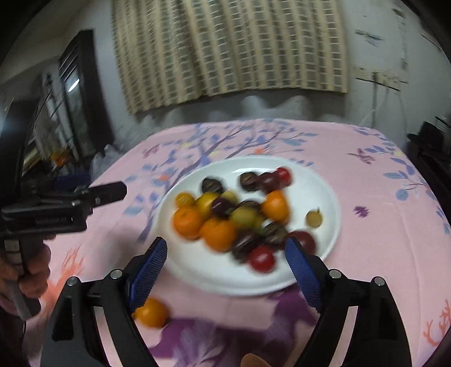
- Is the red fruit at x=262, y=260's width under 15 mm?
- no
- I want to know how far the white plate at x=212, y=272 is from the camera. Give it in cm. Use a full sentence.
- Measured from the camera, the white plate at x=212, y=272 is 18.3 cm away.
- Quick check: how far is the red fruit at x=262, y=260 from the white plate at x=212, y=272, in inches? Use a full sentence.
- The real-world distance between the red fruit at x=262, y=260 and the white plate at x=212, y=272 is approximately 2.4 in.
